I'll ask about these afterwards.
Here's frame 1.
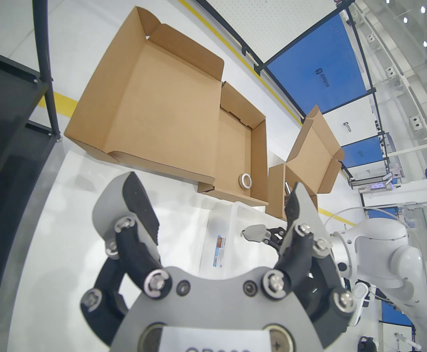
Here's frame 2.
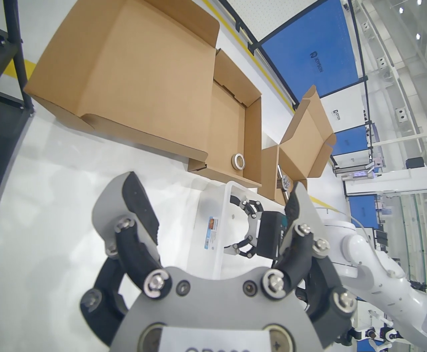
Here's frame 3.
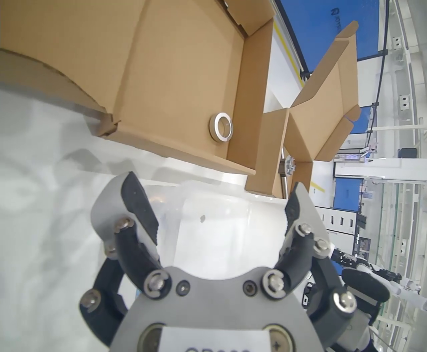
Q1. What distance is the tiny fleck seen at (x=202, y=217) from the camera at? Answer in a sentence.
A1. That's 28.2 centimeters.

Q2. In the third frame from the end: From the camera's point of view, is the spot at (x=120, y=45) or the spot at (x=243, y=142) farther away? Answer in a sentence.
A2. The spot at (x=243, y=142), it's more distant.

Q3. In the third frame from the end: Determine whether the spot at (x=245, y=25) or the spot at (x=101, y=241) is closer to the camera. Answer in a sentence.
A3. The closer one is the spot at (x=101, y=241).

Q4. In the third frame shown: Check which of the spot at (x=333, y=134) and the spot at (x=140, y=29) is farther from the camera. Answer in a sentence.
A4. The spot at (x=333, y=134) sits farther back.

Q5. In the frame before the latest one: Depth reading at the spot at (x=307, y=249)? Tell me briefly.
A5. Depth: 7.5 centimeters.

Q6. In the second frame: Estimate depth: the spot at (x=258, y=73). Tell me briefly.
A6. About 212.2 centimeters from the camera.

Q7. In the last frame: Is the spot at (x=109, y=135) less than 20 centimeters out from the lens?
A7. Yes

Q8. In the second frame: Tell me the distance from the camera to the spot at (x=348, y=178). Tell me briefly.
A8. Approximately 460.9 centimeters.

